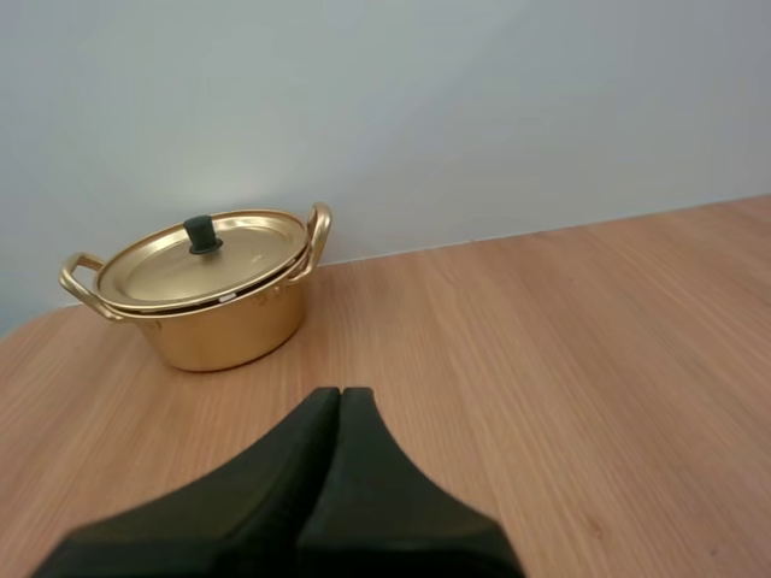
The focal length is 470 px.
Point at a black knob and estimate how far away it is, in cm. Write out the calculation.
Pixel: (205, 241)
Opposite edges: (198, 215), (207, 252)
Size in the image = √((207 − 198)² + (252 − 215)²) = 38 px
Real size ≈ 3.1 cm
Distance from the camera = focal length × real size ÷ size in the image = 470 × 3.1 ÷ 38 = 38.3 cm
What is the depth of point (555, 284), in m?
0.411
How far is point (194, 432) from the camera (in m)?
0.315
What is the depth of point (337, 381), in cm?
34.1
